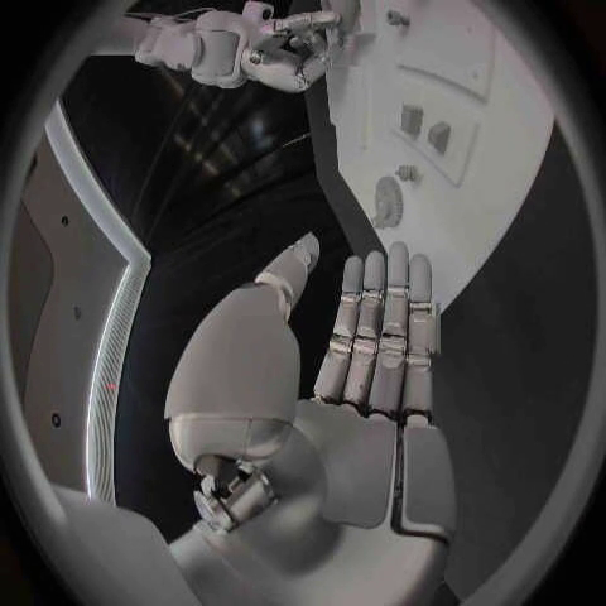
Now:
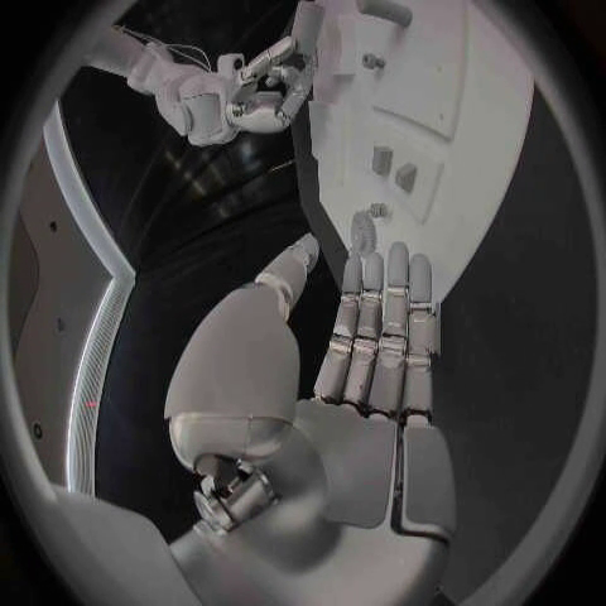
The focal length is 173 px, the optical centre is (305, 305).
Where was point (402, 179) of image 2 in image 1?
[435, 137]
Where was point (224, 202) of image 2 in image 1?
[236, 181]
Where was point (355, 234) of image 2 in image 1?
[379, 201]
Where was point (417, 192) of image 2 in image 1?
[451, 153]
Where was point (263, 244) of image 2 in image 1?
[278, 220]
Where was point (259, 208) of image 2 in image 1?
[273, 185]
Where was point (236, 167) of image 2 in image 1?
[248, 144]
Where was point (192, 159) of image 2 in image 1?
[202, 140]
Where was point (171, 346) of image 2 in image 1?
[188, 326]
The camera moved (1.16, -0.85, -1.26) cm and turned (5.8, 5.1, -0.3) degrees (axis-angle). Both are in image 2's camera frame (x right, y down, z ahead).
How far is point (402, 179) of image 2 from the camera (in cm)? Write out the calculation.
In image 1: (435, 137)
Lens distortion: too large to triangulate
Depth ≈ 11.2 cm
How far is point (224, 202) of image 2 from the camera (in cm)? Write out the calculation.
In image 1: (236, 181)
Lens distortion: too large to triangulate
Depth ≈ 109.2 cm
